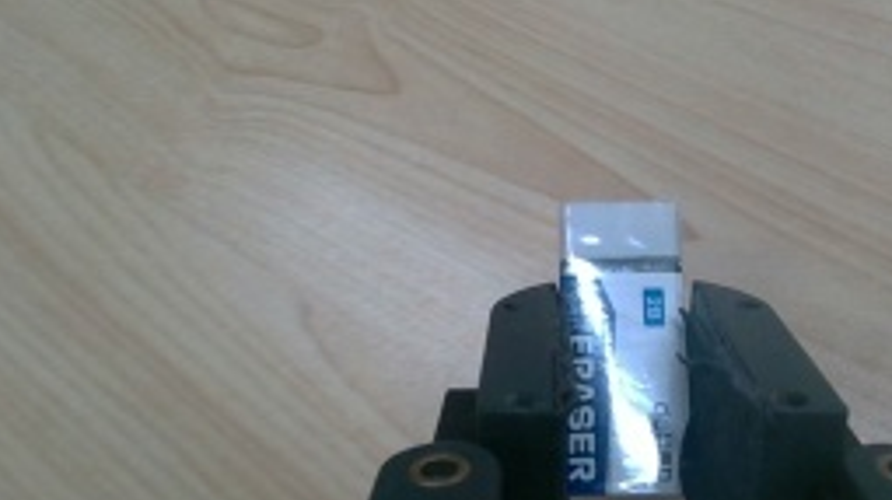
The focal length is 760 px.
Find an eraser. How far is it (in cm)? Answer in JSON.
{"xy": [624, 358], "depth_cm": 9.2}
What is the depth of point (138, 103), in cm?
17.0
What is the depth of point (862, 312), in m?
0.134
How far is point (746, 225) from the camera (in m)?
0.143
